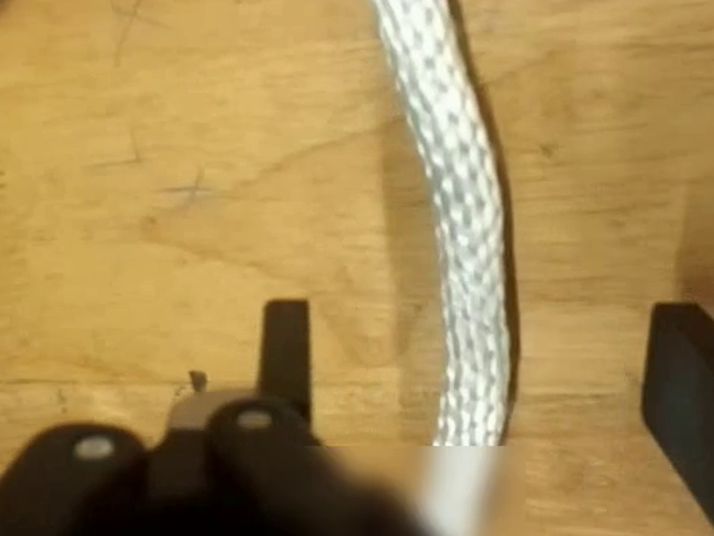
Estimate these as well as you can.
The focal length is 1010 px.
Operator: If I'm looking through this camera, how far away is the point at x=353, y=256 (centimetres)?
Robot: The point at x=353, y=256 sits 21.6 centimetres from the camera.
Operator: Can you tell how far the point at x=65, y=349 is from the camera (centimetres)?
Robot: Measured from the camera, the point at x=65, y=349 is 25.0 centimetres away.
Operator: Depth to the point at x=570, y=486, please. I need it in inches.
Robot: Measured from the camera, the point at x=570, y=486 is 8.7 inches away.
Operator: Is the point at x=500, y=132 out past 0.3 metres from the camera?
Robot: no
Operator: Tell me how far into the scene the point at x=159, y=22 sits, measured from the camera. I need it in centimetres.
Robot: The distance from the camera to the point at x=159, y=22 is 20.9 centimetres.
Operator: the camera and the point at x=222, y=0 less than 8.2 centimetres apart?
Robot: no
